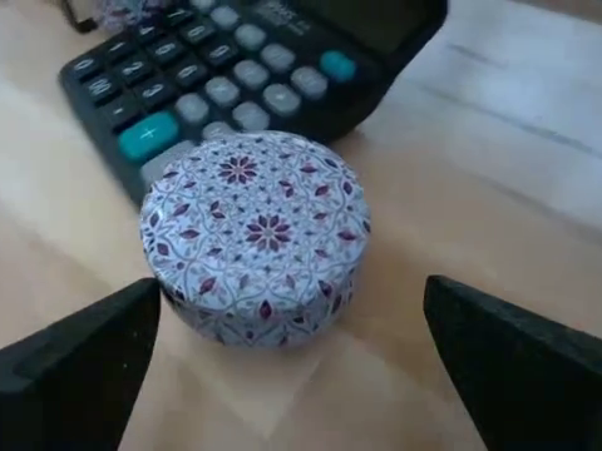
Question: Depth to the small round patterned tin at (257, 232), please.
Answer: 97 millimeters

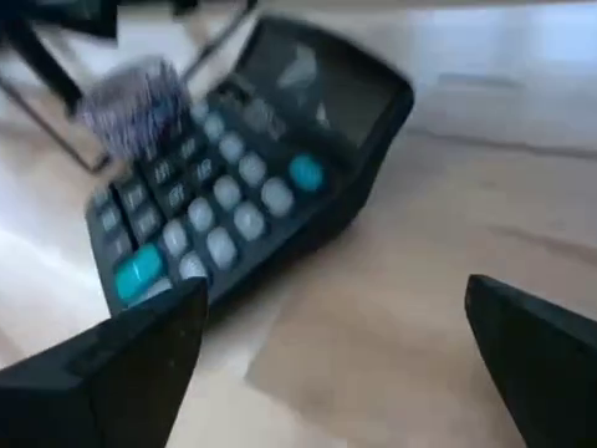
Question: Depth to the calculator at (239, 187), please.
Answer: 152 millimeters

